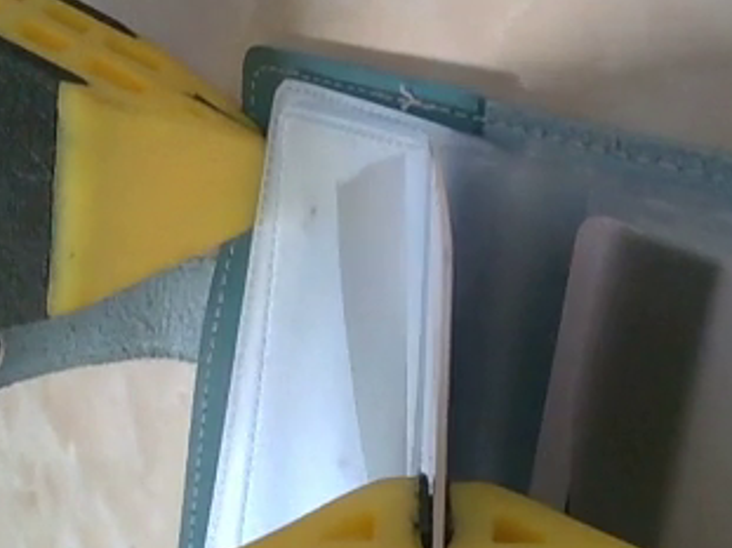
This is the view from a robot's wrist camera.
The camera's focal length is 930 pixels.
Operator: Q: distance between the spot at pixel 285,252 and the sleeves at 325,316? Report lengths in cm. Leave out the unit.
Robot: 1.4
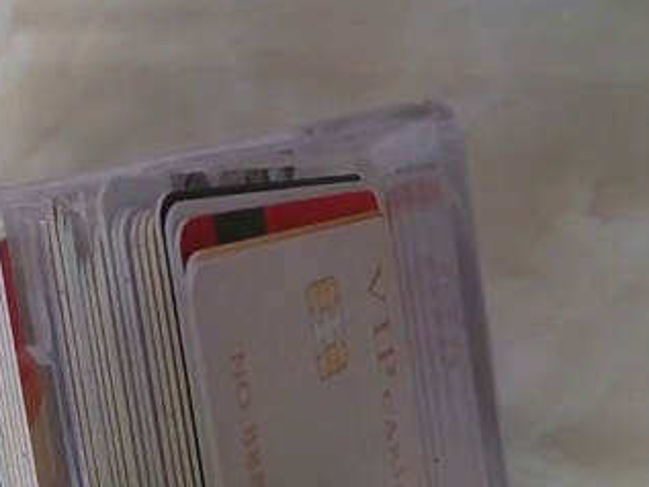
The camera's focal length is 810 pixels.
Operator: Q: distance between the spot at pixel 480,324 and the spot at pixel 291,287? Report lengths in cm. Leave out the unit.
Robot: 6.3
